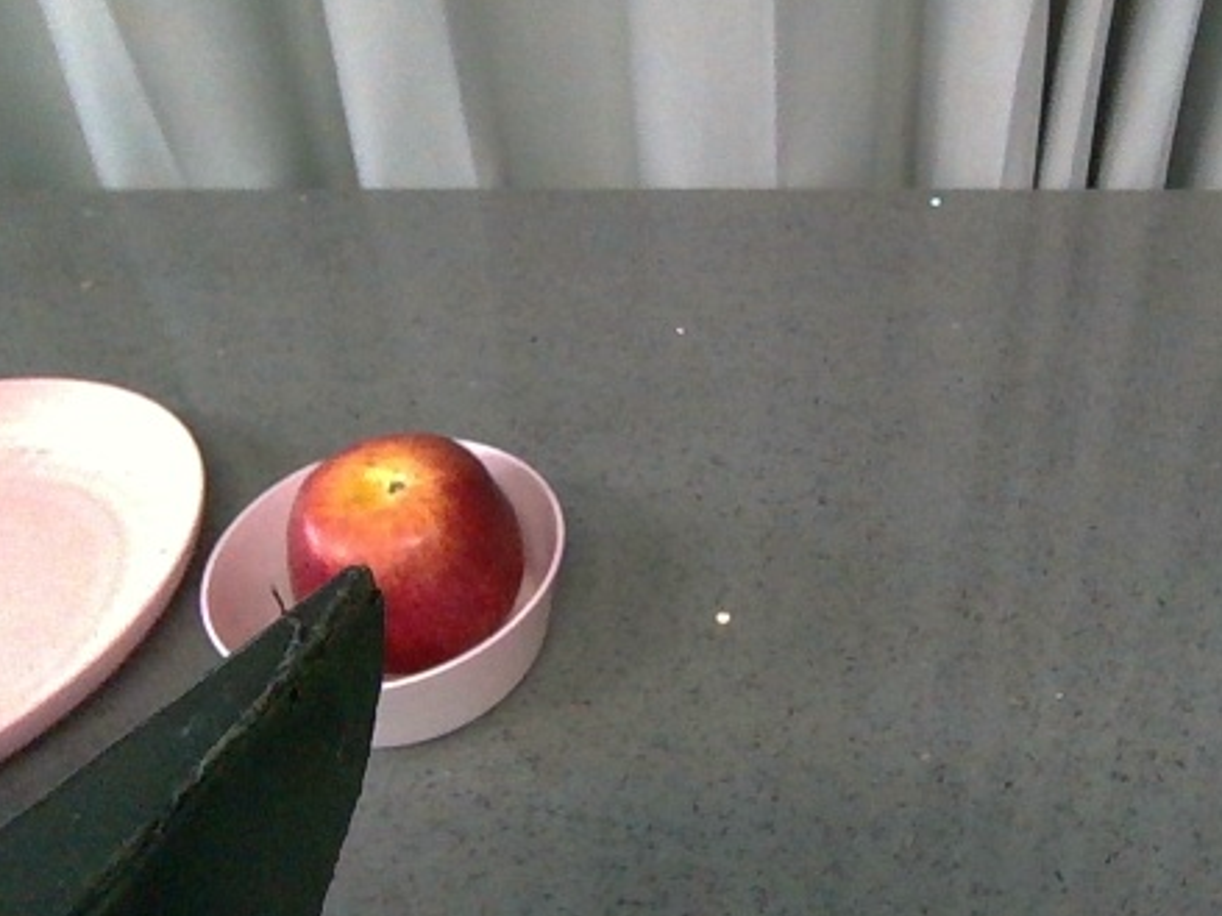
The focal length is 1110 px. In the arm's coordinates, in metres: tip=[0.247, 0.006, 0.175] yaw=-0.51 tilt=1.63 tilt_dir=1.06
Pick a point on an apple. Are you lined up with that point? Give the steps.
Apple: at (407, 544)
Going straight down, the gripper lands: below the image
Offset right in the image: about -0.120 m
Offset up in the image: about 0.200 m
Image right, in the arm's axes = (cos(yaw), sin(yaw)) = (cos(-0.51), sin(-0.51)) = (0.873, -0.488)
Image up, in the arm's axes = (-sin(yaw), cos(yaw)) = (0.488, 0.873)
Move = offset right * image right + offset up * image up = -0.120 * (0.873, -0.488) + 0.200 * (0.488, 0.873) = (-0.007, 0.233) m
Target = tip + move = (0.247, 0.006) + (-0.007, 0.233) = (0.240, 0.239) m
Distance to move = sqrt((-0.007)^2 + 0.233^2) = 0.233 m
Lined up (within 0.02 m)? 0.233 >= 0.02, so no
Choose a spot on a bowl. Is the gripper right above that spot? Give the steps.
Bowl: at (491, 677)
Going straight down, the gripper lands: below the image
Offset right in the image: about -0.099 m
Offset up in the image: about 0.194 m
Image right, in the arm's axes = (cos(yaw), sin(yaw)) = (cos(-0.51), sin(-0.51)) = (0.873, -0.488)
Image up, in the arm's axes = (-sin(yaw), cos(yaw)) = (0.488, 0.873)
Move = offset right * image right + offset up * image up = -0.099 * (0.873, -0.488) + 0.194 * (0.488, 0.873) = (0.008, 0.218) m
Target = tip + move = (0.247, 0.006) + (0.008, 0.218) = (0.255, 0.224) m
Distance to move = sqrt(0.008^2 + 0.218^2) = 0.218 m
Lined up (within 0.02 m)? 0.218 >= 0.02, so no
